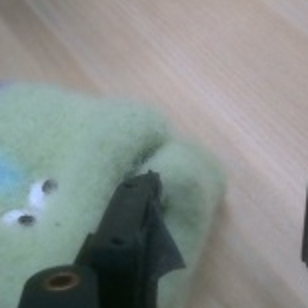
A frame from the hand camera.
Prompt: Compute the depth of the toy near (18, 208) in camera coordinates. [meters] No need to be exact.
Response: 0.14 meters.

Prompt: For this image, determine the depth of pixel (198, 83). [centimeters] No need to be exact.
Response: 18 centimeters.

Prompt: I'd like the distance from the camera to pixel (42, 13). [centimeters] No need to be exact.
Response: 22 centimeters.

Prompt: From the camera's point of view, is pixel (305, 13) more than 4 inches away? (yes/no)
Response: Yes.

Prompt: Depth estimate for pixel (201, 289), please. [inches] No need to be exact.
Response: 5 inches.

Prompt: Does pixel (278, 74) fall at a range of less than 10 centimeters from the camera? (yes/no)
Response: No.

